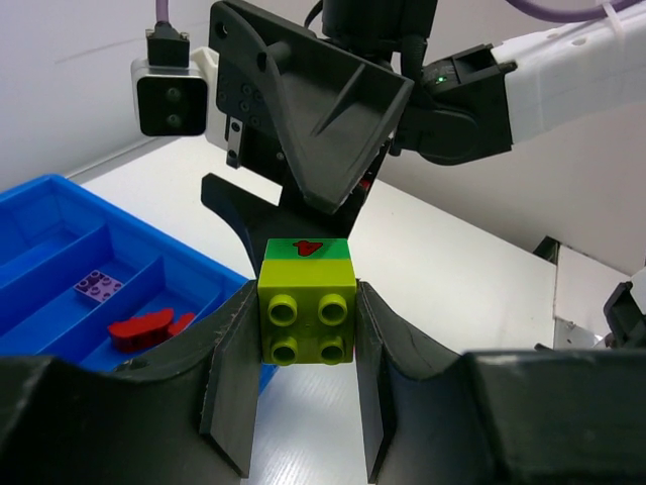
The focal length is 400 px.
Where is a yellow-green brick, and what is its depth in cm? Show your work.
Pixel: (306, 293)
Edges: (260, 303), (355, 301)
Apparent size = √((355 − 260)² + (303 − 301)²) = 95 px
Physical size ≈ 3.0 cm
Distance from the camera = focal length × physical size ÷ apparent size = 400 × 3.0 ÷ 95 = 12.6 cm
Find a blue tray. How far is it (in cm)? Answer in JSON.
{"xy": [62, 232], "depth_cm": 49.4}
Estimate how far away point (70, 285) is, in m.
0.442
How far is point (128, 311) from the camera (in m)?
0.423
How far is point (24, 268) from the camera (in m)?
0.451
